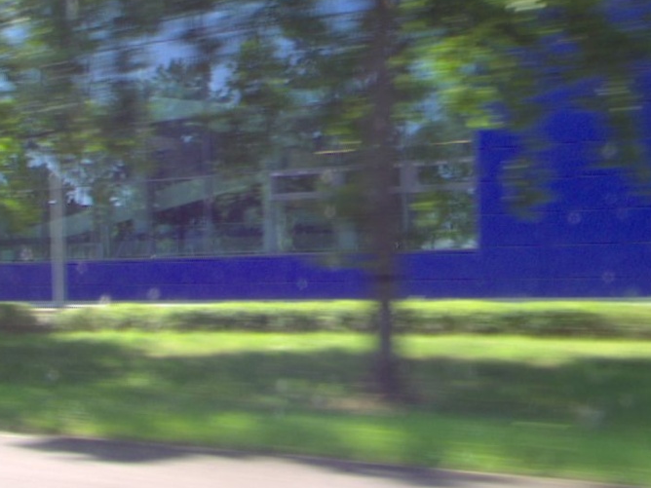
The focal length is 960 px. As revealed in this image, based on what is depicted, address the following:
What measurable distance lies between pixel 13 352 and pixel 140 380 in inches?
228

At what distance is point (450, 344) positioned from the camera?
53.6 feet

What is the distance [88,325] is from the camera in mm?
21349

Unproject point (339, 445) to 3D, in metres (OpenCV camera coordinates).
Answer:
(0.10, 1.41, 6.89)

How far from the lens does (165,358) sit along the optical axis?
16617mm

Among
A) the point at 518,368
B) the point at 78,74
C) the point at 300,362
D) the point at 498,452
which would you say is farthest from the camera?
the point at 300,362

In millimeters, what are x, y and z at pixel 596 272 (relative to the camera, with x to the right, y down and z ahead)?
(8424, 896, 30704)

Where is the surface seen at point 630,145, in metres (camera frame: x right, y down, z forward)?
(3.50, -1.08, 11.46)

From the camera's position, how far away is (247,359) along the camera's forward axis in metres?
15.6

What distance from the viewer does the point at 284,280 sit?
35.0 meters

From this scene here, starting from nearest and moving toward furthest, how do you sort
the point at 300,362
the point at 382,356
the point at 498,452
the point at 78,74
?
the point at 498,452, the point at 78,74, the point at 382,356, the point at 300,362

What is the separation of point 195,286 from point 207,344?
18.6 meters

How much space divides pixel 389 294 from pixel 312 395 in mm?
2017

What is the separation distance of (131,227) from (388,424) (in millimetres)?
56620

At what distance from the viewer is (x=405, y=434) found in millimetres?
6936

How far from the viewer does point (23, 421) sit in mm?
8259

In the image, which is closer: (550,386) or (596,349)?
(550,386)

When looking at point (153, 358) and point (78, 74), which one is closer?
point (78, 74)

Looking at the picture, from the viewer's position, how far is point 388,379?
1024 cm

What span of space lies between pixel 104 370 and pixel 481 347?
615 cm

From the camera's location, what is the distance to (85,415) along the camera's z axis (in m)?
8.24

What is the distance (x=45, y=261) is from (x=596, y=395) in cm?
3199

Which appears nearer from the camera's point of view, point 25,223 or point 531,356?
point 531,356
